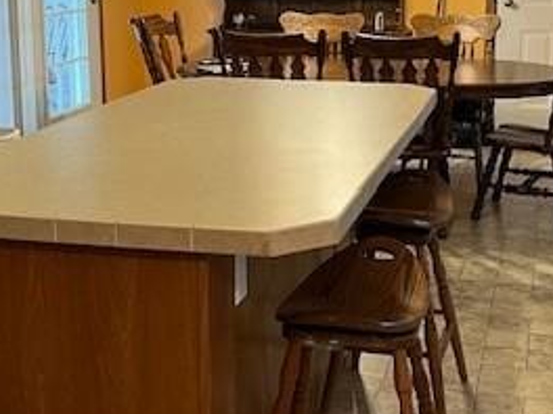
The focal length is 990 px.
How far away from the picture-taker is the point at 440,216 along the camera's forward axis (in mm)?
2633

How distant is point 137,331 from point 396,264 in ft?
2.24

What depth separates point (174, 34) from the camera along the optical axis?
5103 millimetres

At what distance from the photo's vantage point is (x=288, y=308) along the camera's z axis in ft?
6.73

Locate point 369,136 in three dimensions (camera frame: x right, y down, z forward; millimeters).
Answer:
(223, -168, 2348)

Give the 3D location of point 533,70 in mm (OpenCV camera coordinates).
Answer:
(1262, -672, 4767)

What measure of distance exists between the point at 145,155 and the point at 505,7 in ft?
15.3

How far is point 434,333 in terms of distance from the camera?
96.3 inches

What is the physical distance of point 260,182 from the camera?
193 cm

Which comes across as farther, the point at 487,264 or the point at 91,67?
the point at 91,67

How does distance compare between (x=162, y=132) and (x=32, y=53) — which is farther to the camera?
(x=32, y=53)

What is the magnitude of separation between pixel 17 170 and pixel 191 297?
55 cm

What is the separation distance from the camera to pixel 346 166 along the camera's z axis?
2044mm

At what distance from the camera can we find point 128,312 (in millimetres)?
1842

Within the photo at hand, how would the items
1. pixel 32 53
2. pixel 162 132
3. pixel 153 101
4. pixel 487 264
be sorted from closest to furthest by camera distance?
pixel 162 132 → pixel 153 101 → pixel 487 264 → pixel 32 53

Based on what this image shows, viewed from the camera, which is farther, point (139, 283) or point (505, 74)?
point (505, 74)

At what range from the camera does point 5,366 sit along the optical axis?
6.38 ft

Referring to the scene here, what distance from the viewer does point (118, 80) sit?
22.2 ft

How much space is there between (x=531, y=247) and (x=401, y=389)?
2.52 m

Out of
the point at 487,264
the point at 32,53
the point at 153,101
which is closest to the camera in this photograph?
the point at 153,101

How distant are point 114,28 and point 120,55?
0.66 feet

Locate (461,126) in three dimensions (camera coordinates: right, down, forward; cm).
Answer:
(108, -47, 569)

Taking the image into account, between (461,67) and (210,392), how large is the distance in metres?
3.29
